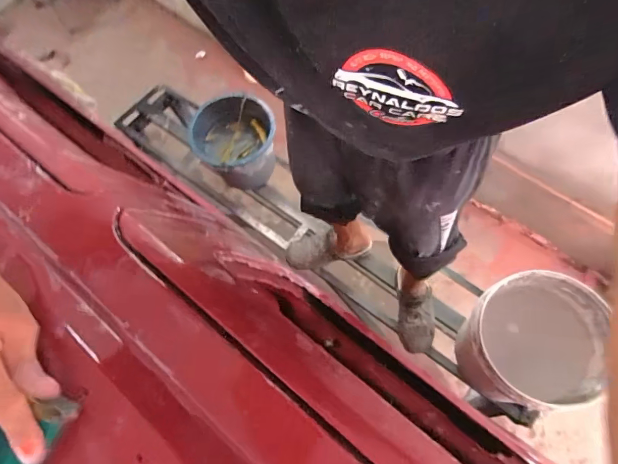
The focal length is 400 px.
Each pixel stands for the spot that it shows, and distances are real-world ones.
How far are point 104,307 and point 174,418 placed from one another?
123 millimetres

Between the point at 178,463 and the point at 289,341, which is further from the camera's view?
the point at 289,341

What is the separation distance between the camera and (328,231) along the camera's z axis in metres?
1.24

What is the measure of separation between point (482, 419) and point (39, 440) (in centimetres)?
74.2

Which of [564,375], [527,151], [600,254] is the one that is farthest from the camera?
[600,254]

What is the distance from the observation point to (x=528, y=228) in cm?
197.4

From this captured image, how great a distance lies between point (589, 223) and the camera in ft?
6.11

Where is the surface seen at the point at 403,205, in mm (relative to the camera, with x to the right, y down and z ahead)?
(166, -46, 715)

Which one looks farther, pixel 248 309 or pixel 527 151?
pixel 527 151

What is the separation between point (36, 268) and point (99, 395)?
14.8cm

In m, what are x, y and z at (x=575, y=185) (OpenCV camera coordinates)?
(0.974, -0.170, 1.476)

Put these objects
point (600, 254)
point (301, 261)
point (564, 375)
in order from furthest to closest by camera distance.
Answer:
point (600, 254) → point (301, 261) → point (564, 375)

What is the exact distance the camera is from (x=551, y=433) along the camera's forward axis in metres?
1.61

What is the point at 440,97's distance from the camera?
25.3 cm

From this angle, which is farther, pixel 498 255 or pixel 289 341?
pixel 498 255

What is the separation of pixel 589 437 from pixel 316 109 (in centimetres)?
186.7

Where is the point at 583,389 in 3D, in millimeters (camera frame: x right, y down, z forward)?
(601, 345, 886)

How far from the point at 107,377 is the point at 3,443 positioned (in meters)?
0.07

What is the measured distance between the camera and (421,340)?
1.12 meters

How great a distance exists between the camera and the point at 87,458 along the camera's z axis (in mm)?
291

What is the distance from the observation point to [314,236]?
4.210ft

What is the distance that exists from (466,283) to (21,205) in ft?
3.81

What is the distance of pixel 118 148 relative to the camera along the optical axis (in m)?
1.09
